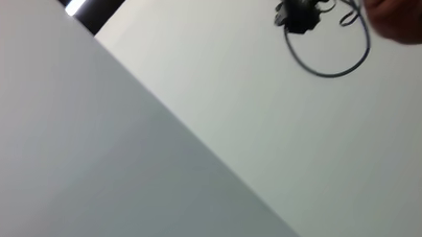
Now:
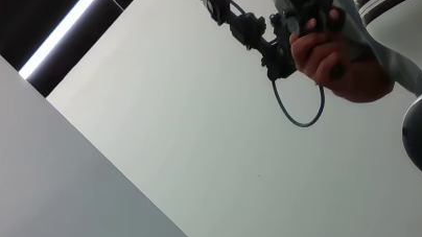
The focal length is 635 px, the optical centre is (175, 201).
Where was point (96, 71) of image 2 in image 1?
[136, 21]
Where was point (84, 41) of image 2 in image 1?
out of view
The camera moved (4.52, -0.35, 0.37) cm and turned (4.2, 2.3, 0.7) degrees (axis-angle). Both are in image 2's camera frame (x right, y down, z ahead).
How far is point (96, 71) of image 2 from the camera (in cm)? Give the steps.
Same point in image 1: (136, 21)
Lens distortion: small
Without the rotation = (136, 21) rotated by (-4.2, -2.3, -0.7) degrees = (109, 70)
Shift in x = 109 − 96 = 13 px
Pixels from centre = 109 − 175 = -66 px
Depth = (focal length × move right − pixels from centre × move ahead) ÷ shift = (635 × 4.52 − (-66) × 0.37) ÷ 13 = (2870.2 − (-24.42)) ÷ 13 = 2894.62 ÷ 13 = 222.7 cm
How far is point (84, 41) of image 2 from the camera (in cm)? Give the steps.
Same point in image 1: out of view, so can't triangulate
Estimated depth ≈ 309.2 cm
